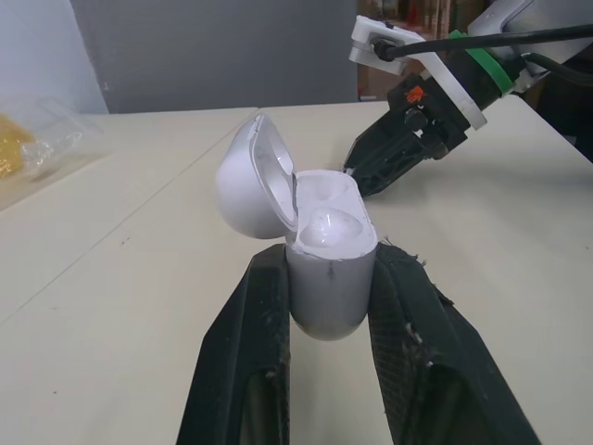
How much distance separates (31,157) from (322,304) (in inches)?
20.69

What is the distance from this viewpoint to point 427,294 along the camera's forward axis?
69 millimetres

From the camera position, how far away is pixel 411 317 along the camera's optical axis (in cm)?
6.4

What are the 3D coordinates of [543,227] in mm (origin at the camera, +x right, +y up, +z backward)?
(179, -3, -259)

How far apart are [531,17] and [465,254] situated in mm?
151

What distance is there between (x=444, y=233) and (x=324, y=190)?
187 mm

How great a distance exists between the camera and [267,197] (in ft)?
0.257

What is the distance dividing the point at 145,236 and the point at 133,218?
0.044 m

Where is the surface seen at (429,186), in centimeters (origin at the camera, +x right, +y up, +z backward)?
(11.7, 3.2, -31.7)

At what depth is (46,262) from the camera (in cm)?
29.2

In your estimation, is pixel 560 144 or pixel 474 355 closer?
pixel 474 355

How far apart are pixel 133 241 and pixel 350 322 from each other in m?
0.265

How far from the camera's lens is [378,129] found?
0.872ft

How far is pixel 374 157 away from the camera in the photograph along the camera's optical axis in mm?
268

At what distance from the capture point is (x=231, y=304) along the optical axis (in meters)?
0.071

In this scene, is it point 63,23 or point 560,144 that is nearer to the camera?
point 560,144

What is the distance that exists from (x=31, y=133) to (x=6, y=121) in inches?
1.11

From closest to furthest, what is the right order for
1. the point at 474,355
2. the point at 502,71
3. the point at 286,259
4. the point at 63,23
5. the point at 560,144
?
the point at 474,355 < the point at 286,259 < the point at 502,71 < the point at 560,144 < the point at 63,23

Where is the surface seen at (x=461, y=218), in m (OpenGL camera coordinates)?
(0.126, 0.004, -0.273)

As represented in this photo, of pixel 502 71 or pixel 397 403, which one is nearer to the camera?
pixel 397 403

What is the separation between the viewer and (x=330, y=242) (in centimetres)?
8.1

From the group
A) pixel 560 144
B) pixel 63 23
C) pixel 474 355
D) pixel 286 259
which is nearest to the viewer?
pixel 474 355

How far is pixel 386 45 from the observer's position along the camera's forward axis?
0.233 meters
